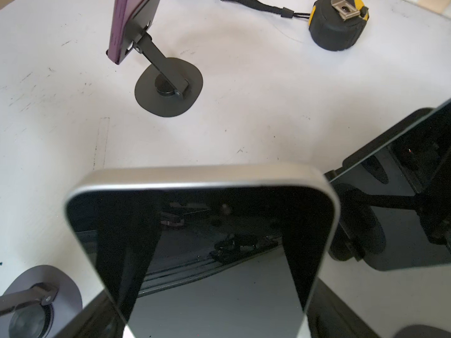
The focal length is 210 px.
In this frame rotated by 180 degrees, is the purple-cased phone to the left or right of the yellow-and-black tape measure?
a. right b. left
a
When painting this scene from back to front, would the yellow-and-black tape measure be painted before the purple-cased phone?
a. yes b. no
a
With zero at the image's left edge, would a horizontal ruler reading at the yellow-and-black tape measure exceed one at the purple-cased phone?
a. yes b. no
a
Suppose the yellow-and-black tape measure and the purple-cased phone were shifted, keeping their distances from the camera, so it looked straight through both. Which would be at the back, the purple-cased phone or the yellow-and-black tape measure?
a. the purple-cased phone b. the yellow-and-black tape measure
b
